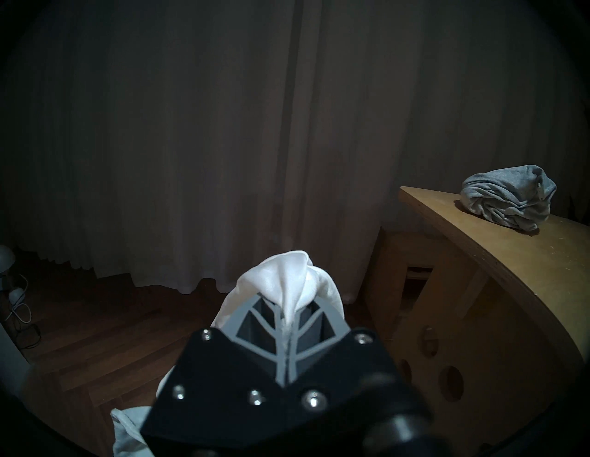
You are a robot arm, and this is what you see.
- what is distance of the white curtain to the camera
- The depth is 784 mm.
